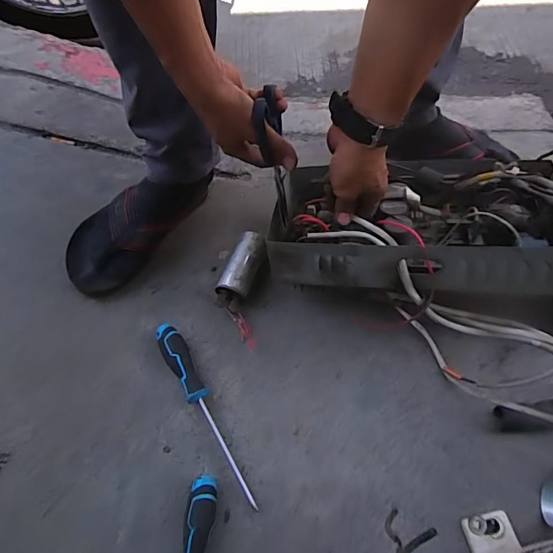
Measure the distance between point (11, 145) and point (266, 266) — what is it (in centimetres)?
44.3

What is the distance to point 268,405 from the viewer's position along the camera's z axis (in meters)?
0.534

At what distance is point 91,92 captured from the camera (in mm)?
722

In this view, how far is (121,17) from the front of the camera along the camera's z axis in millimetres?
442

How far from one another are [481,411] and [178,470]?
384mm

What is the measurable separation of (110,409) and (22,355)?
13.5cm

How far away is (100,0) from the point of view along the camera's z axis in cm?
43.3

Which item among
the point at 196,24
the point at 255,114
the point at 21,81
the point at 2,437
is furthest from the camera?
the point at 21,81

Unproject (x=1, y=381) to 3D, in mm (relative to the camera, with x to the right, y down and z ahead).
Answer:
(-344, 131, 515)

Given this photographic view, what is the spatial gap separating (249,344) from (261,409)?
0.086 m

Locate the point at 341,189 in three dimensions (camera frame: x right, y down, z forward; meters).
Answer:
(0.071, -0.095, 0.448)

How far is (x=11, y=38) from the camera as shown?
718 mm

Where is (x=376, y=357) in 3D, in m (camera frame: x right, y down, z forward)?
(0.136, 0.110, 0.558)

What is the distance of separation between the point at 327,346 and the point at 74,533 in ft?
1.219

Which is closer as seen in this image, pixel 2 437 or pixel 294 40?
pixel 2 437

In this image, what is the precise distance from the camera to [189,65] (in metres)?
0.381

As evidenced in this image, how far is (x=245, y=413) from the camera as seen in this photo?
53.1 cm

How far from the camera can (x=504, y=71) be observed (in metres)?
0.958

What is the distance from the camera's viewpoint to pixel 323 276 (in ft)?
1.670

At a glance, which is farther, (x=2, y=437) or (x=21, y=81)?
(x=21, y=81)

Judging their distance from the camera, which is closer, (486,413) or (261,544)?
(261,544)

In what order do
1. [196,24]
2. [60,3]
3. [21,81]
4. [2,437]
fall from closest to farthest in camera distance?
[196,24] < [2,437] < [21,81] < [60,3]

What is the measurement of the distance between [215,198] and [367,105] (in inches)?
14.11
